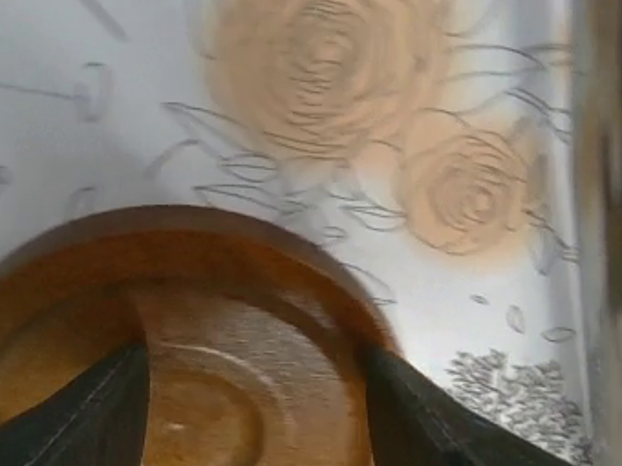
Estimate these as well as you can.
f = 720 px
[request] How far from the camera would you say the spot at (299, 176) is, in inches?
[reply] approx. 5.6 inches
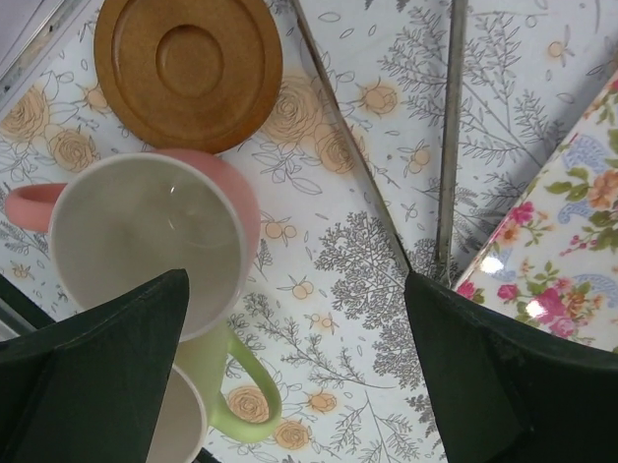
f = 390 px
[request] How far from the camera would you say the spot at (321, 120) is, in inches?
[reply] approx. 9.5 inches
